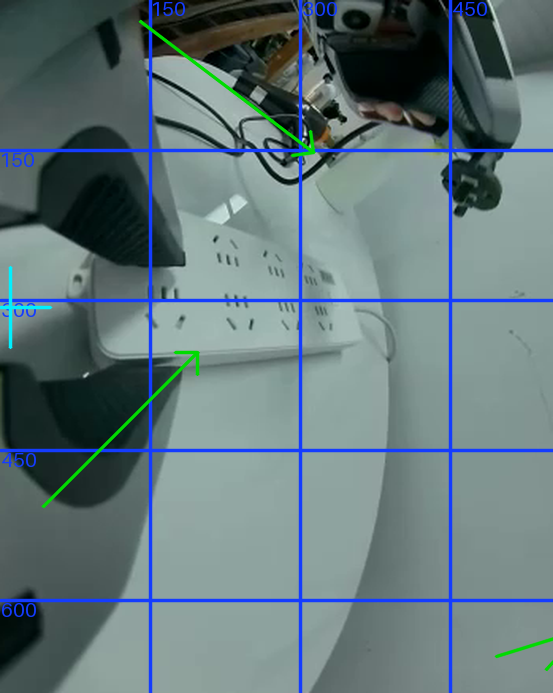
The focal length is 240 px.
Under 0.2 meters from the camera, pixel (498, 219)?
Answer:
No
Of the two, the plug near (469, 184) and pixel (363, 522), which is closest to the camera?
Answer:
The plug near (469, 184)
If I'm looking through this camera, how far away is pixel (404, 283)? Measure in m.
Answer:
Around 0.454 meters
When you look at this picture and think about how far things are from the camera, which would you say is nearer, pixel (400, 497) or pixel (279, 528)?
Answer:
Pixel (279, 528)
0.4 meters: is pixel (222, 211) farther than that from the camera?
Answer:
No
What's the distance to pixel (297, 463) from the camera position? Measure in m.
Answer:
Around 0.189 meters
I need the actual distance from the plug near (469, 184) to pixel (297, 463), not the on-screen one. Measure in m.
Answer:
Around 0.222 meters
